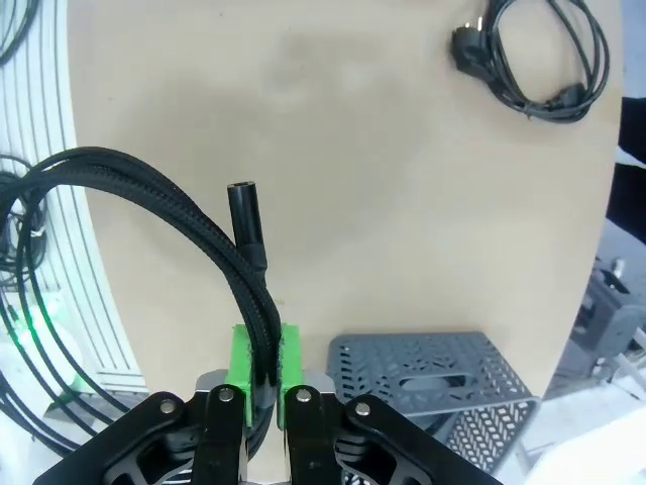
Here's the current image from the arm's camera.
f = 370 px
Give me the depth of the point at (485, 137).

about 12.7in

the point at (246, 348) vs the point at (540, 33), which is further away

the point at (540, 33)

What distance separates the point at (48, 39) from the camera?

about 13.3in

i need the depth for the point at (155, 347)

about 15.8in

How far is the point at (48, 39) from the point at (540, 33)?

about 23.5in

